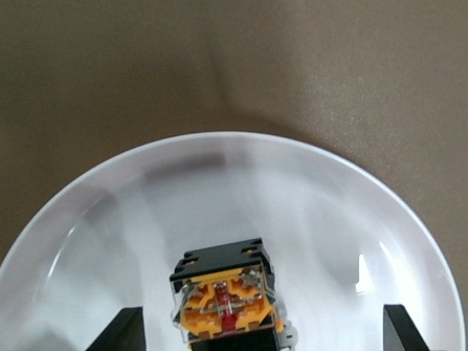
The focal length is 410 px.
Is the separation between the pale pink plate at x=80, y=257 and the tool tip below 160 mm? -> Yes.
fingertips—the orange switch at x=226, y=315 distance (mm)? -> Approx. 26 mm.
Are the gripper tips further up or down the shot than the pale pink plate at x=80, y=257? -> Down.
